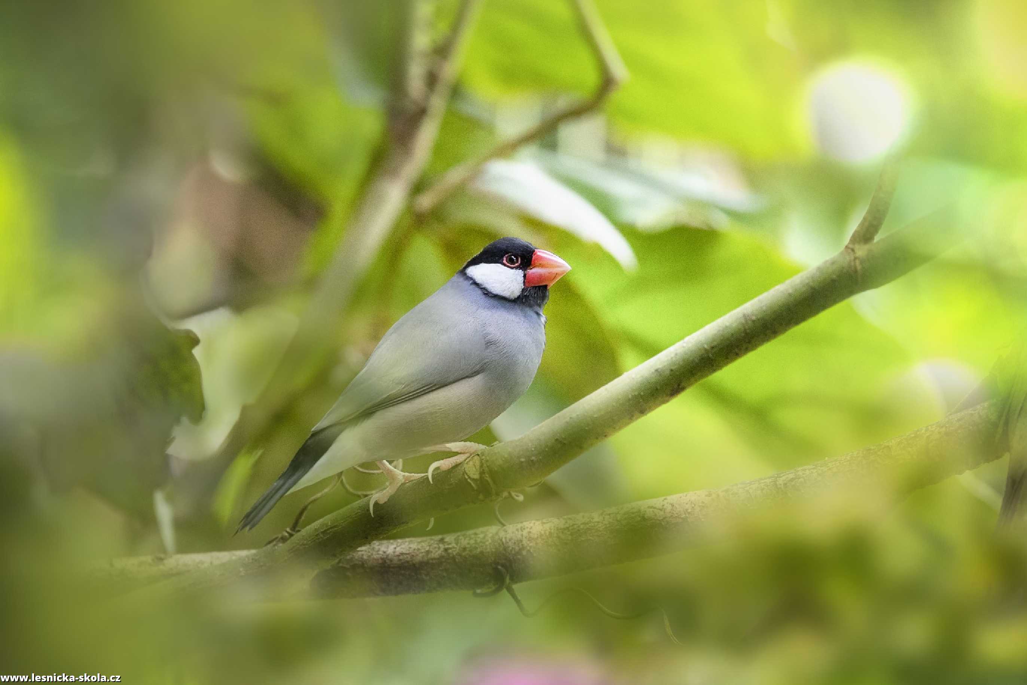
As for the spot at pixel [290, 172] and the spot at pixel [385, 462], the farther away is the spot at pixel [290, 172].
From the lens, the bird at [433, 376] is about 35 cm away.
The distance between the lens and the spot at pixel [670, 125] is 42 cm.
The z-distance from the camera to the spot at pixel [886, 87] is 37 cm.
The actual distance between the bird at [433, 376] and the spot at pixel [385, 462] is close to 3 cm.
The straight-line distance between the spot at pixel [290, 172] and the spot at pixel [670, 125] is 15 cm.
